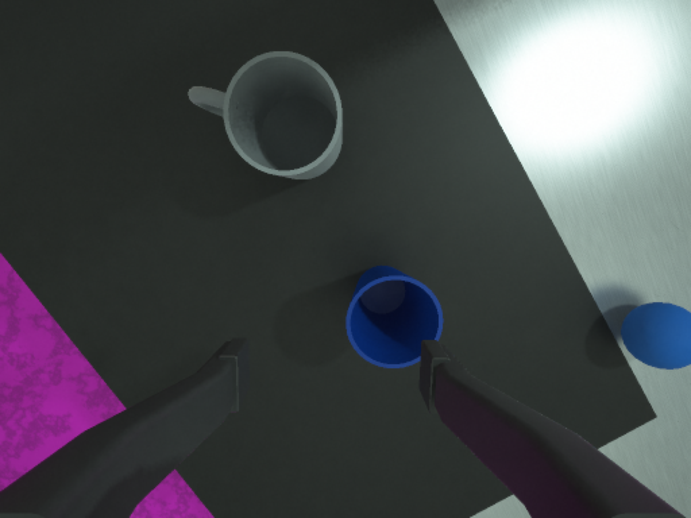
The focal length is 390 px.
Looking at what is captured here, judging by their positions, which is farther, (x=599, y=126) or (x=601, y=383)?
(x=601, y=383)

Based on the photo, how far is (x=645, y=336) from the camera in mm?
319

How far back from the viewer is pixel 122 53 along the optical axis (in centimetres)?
31.7

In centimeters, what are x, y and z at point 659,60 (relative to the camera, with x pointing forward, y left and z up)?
(32.2, -26.1, 16.6)

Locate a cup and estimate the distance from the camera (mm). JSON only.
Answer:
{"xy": [392, 317], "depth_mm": 342}

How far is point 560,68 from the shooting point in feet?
1.058

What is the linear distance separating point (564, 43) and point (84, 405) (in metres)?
1.257

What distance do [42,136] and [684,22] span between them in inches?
21.37

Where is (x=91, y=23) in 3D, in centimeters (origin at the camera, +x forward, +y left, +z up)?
(31.3, 20.6, 19.0)

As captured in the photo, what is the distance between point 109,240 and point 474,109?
337mm

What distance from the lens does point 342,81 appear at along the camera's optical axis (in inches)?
12.67

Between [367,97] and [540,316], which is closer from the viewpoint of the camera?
[367,97]

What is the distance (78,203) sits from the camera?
13.31 inches

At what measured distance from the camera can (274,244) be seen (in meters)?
0.346

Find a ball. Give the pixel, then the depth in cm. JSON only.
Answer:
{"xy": [659, 335], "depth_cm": 31.2}

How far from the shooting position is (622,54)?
32.1 centimetres

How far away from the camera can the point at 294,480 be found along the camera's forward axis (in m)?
0.388

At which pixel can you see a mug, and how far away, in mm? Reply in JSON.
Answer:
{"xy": [280, 115], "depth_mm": 322}

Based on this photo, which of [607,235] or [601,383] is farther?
[601,383]

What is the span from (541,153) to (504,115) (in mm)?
47
